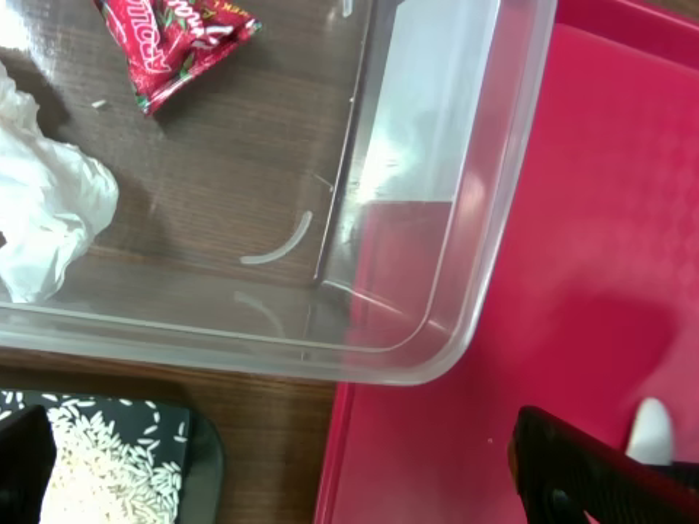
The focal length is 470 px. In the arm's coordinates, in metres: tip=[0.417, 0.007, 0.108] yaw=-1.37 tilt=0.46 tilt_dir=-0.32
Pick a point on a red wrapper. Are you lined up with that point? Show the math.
Red wrapper: at (176, 35)
Where the gripper would land: (221, 322)
Gap right in the image ≈ -0.019 m
Gap up in the image ≈ 0.111 m
Image right, in the arm's axes = (cos(yaw), sin(yaw)) = (cos(-1.37), sin(-1.37)) = (0.199, -0.980)
Image up, in the arm's axes = (-sin(yaw), cos(yaw)) = (0.980, 0.199)
Move = gap right × image right + gap up × image up = -0.019 × (0.199, -0.980) + 0.111 × (0.980, 0.199) = (0.105, 0.041) m
Goal = tip + move = (0.417, 0.007) + (0.105, 0.041) = (0.522, 0.048) m
Distance to move = √(0.105² + 0.041²) = 0.113 m
Lined up (within 0.02 m)? 0.113 ≥ 0.02, so no
